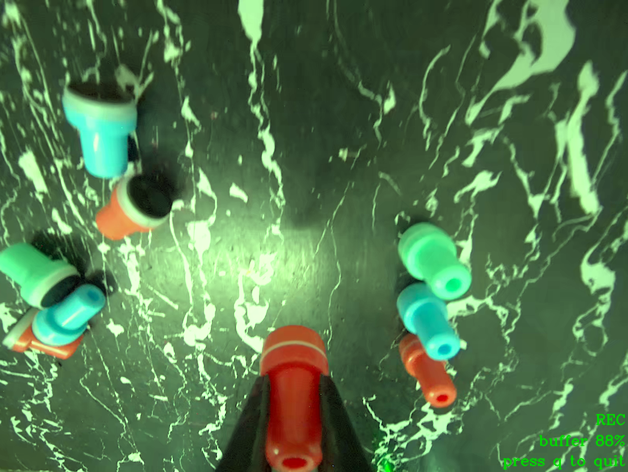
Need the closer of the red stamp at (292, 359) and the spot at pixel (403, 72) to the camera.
the red stamp at (292, 359)
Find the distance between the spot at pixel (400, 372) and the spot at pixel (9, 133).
27.7 cm
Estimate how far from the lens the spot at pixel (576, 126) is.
13.8 cm
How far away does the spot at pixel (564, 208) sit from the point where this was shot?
15.4 cm
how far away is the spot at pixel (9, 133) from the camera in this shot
12.6 cm
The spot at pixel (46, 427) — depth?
22.0 cm
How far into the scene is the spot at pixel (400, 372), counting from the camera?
20.3 cm
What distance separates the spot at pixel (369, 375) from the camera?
20.4 cm
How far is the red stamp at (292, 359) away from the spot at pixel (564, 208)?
16.8 cm
